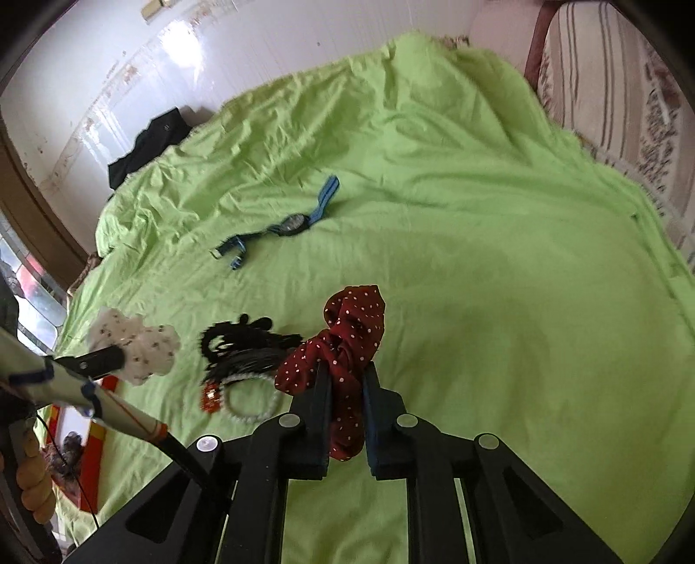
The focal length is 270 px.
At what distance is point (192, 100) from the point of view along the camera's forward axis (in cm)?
51.8

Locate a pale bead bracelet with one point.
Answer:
[252, 401]

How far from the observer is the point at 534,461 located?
0.354 ft

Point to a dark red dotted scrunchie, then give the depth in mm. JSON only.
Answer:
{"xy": [343, 343], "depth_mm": 116}

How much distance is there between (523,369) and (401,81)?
15.08 inches

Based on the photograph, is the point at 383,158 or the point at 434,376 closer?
the point at 434,376

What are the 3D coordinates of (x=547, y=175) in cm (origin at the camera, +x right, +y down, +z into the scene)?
(22.7, -13.8, 20.5)

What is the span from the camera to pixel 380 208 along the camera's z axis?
301mm

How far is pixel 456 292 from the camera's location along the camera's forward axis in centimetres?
20.1

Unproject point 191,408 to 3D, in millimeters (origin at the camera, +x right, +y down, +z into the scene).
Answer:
(-152, 109, 223)

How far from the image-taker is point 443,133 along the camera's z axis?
25.9 cm

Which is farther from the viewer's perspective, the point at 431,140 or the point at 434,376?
the point at 431,140

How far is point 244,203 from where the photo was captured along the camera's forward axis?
1.328ft

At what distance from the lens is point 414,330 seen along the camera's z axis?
19.7 cm

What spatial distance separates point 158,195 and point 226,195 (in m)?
0.188

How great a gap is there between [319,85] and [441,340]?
430mm

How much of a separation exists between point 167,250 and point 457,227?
537 millimetres

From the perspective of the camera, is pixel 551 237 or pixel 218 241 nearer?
pixel 551 237

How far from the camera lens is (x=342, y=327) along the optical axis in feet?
0.401
